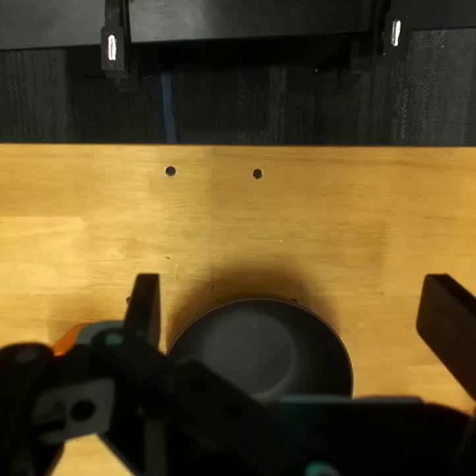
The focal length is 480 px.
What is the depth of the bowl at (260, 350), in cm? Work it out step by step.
Actual size ≈ 16.0 cm
Edge pixels: (170, 348), (345, 348)
Size in pixels = 345 - 170 = 175 px
Distance from the camera = focal length * actual size / size in pixels = 480 * 16.0 / 175 = 43.9 cm
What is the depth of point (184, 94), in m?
1.154
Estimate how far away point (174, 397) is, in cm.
8.7
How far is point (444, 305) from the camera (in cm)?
14.5
